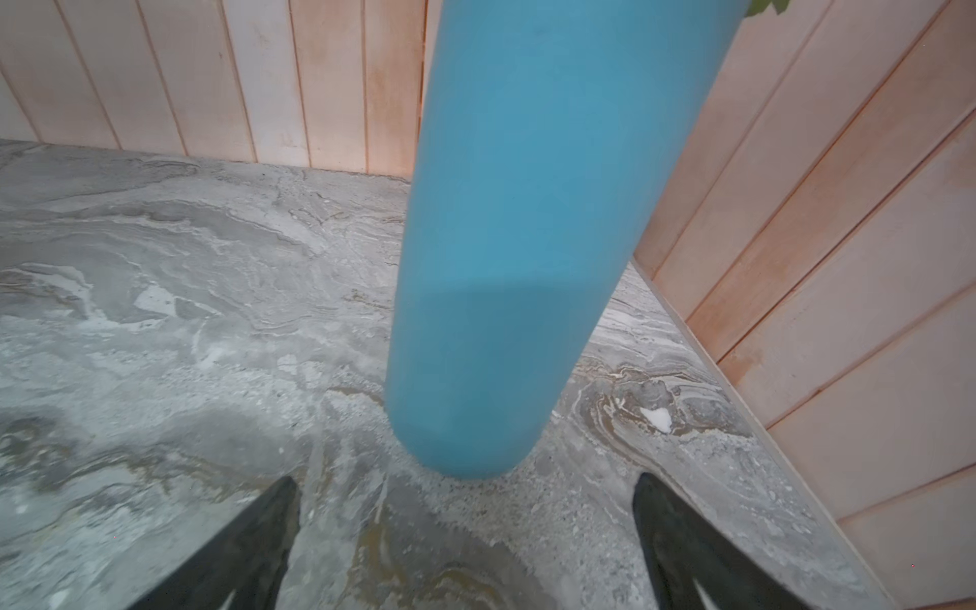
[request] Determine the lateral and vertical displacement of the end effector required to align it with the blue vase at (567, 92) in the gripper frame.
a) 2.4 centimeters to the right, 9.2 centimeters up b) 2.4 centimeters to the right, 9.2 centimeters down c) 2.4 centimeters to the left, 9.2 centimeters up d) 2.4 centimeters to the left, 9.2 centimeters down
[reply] a) 2.4 centimeters to the right, 9.2 centimeters up
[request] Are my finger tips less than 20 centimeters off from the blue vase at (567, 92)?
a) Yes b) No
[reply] a) Yes
